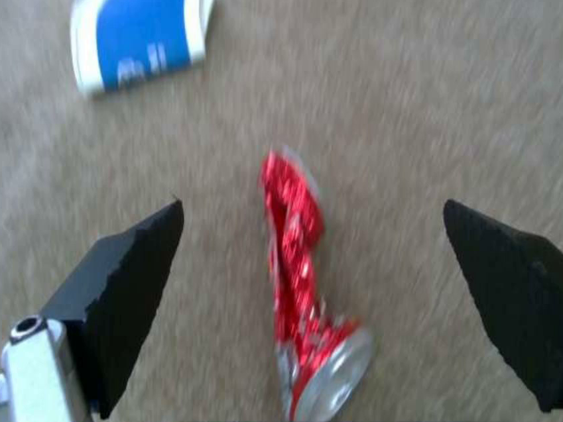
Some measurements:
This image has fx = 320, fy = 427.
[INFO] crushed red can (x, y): <302, 267>
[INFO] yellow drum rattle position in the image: not visible
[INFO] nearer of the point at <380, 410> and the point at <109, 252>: point at <109, 252>
